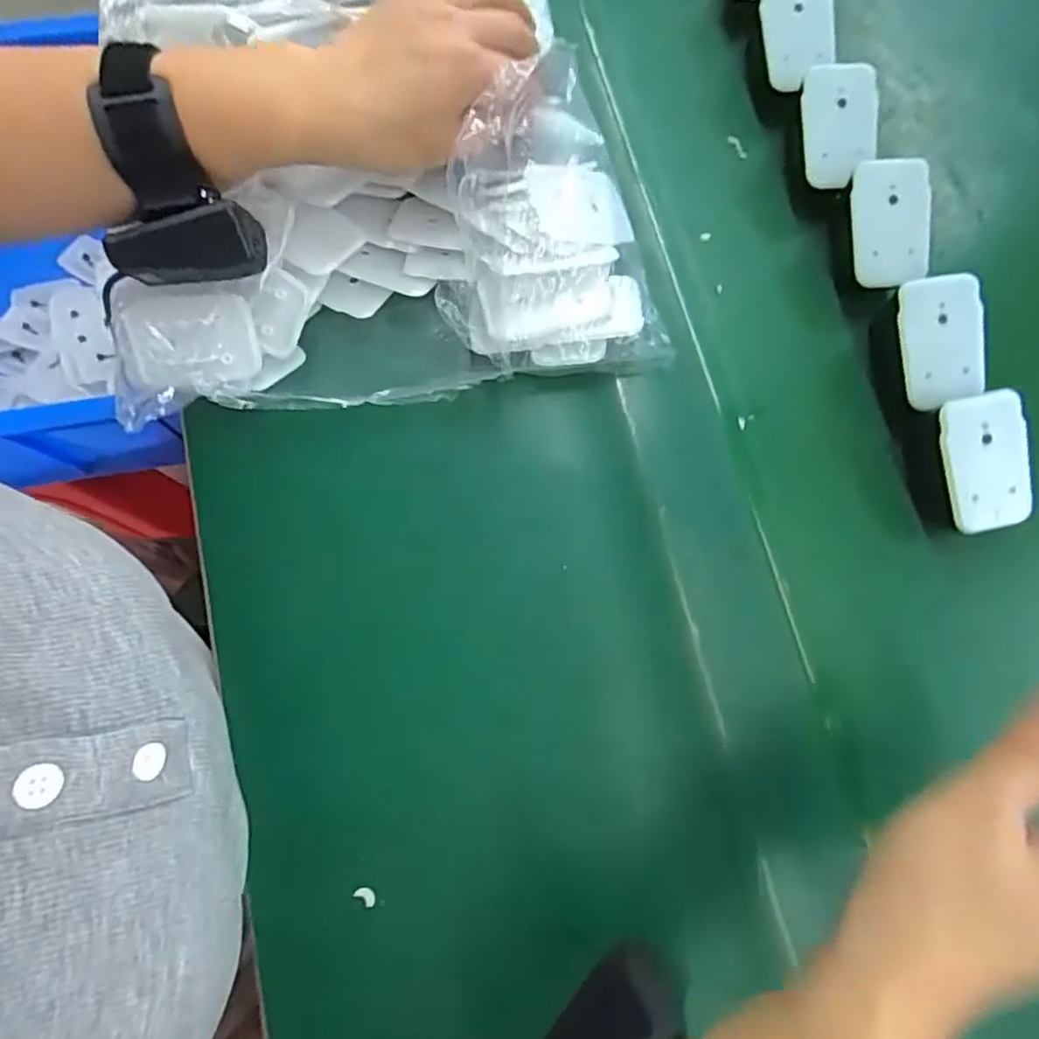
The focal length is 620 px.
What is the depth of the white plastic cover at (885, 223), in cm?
34.7
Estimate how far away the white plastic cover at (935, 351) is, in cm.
32.9
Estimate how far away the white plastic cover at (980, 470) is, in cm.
31.3
